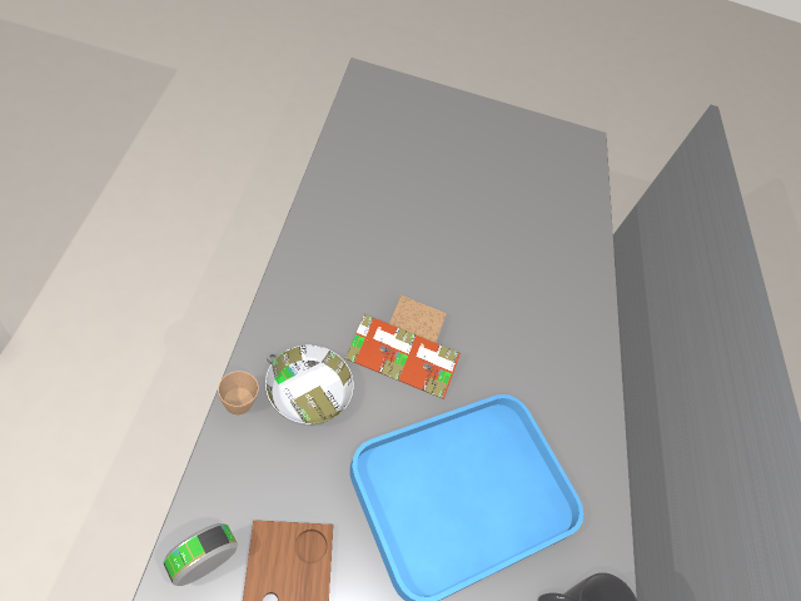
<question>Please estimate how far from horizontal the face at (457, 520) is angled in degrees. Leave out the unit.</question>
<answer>0</answer>
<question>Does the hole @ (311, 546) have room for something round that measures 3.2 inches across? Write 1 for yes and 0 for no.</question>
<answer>0</answer>
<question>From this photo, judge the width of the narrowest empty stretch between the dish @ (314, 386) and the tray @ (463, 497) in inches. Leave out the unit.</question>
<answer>2.2</answer>
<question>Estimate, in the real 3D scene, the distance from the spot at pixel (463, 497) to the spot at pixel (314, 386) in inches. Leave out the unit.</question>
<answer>11.3</answer>
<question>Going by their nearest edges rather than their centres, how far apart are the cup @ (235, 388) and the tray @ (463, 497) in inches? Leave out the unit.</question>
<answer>6.6</answer>
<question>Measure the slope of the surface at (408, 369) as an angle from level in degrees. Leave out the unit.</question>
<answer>17</answer>
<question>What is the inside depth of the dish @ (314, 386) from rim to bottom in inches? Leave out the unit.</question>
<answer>1.2</answer>
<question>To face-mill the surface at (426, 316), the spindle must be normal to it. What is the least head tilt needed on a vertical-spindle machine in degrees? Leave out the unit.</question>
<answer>0</answer>
